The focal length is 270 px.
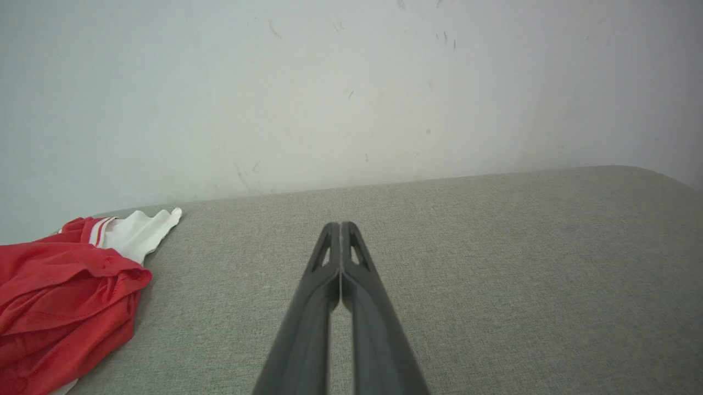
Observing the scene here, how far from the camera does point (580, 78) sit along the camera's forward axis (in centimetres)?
51.4

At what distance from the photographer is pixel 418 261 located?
28.8 centimetres

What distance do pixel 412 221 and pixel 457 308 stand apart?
0.13m

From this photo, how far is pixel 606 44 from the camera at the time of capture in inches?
18.96

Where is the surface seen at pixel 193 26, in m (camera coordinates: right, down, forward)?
(-0.246, -0.261, 0.417)

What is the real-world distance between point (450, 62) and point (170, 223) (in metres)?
0.52

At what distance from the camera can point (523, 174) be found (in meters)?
0.48

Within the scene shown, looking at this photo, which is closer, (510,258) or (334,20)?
(510,258)

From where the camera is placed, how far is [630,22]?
46.1 cm

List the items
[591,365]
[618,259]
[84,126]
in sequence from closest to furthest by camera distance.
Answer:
[591,365], [618,259], [84,126]

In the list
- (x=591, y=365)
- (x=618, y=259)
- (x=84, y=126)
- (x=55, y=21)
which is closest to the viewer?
(x=591, y=365)

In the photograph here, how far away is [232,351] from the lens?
0.22m

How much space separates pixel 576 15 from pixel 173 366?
0.74m

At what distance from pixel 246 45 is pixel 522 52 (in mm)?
480

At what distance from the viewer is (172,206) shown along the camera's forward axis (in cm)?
45.7

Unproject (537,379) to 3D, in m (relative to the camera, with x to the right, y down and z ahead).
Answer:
(0.137, 0.138, 0.192)

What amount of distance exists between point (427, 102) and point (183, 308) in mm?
490

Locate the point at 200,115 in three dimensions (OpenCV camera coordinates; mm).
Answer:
(-274, -140, 495)

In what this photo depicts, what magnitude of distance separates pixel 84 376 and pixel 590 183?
2.209ft

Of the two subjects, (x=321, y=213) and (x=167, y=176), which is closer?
(x=321, y=213)

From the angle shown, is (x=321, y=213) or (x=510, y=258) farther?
(x=321, y=213)

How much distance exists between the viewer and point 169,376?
0.20m

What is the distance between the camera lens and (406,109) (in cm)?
52.3
